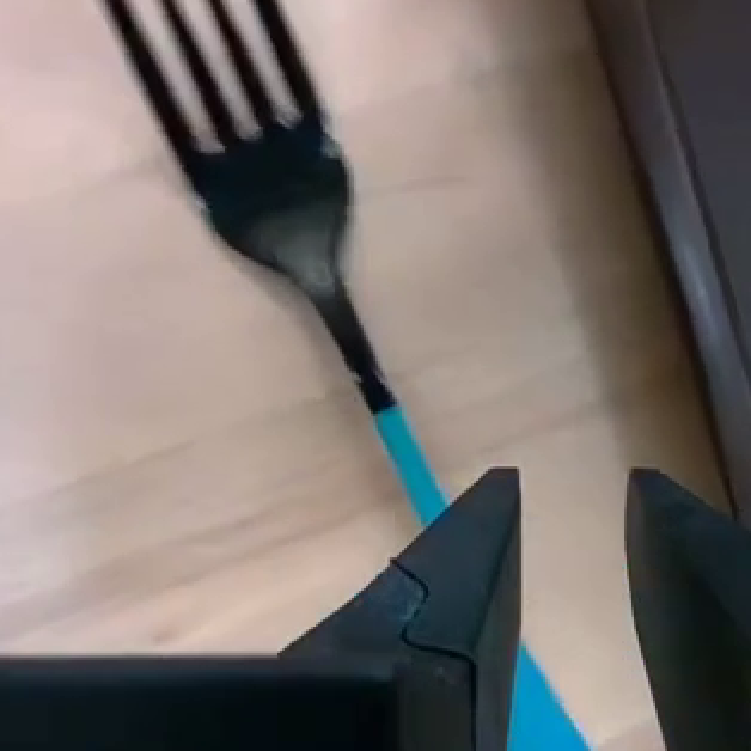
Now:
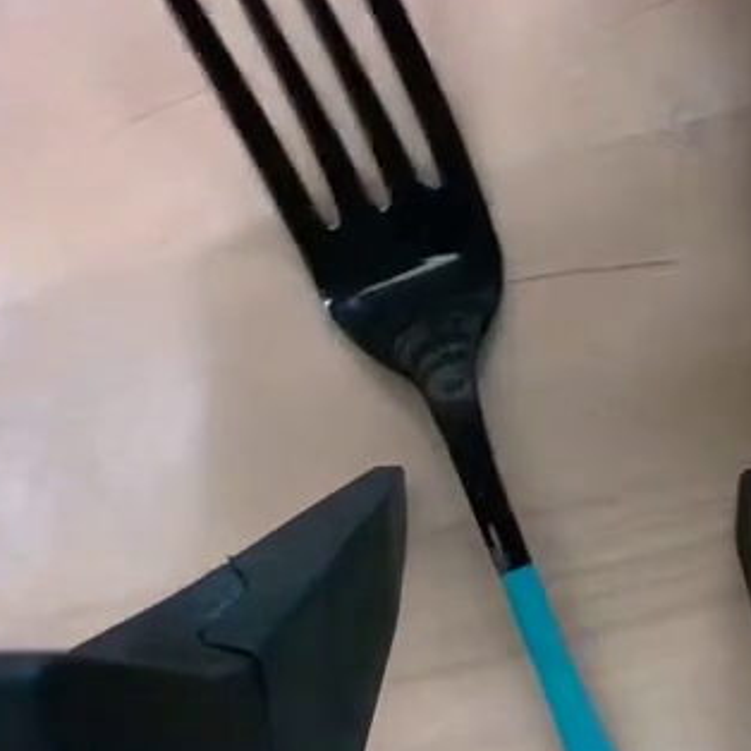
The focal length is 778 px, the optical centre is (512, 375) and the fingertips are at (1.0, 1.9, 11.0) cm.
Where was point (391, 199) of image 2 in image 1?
[261, 132]
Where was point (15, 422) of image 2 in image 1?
out of view
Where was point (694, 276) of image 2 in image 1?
[486, 187]
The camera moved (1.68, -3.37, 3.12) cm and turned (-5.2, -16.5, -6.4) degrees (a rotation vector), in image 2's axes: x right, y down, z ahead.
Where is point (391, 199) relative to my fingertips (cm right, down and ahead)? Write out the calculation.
Same point in image 1: (261, 132)
Lens distortion: small
Corrected for the turn = (261, 132) rotated by (5.2, 16.5, 6.4) degrees = (520, 50)
Parallax in y = 50 − 199 = -149 px
Pixels from centre = 50 − 375 = -325 px
Depth = (focal length × move down − pixels from centre × move ahead) / parallax = (778 × (-3.37) − (-325) × 3.12) / (-149) = (-2621.86 − (-1014)) / (-149) = -1607.86 / (-149) = 10.8 cm
Right of the camera = (x − centre x) × depth / focal length = (391 − 512) × 10.8 / 778 = -1.7 cm
Down from the camera = (y − centre y) × depth / focal length = (199 − 375) × 10.8 / 778 = -2.4 cm
Offset = (right, down, depth) − fingertips = (-1.7, -2.4, 10.8) − (1.0, 1.9, 11.0) = (-2.7, -4.3, -0.2) cm
If I closed now, would that point be between the fingertips? no
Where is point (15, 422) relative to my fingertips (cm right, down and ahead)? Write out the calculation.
Same point in image 1: out of view, so can't triangulate
Depth by eye ≈ 11.6 cm
Right of the camera = (x − centre x) × depth / focal length = (15 − 512) × 11.6 / 778 = -7.4 cm
Down from the camera = (y − centre y) × depth / focal length = (422 − 375) × 11.6 / 778 = 0.7 cm
Offset = (right, down, depth) − fingertips = (-7.4, 0.7, 11.6) − (1.0, 1.9, 11.0) = (-8.4, -1.2, 0.6) cm
If I closed now, would that point be between the fingertips? no
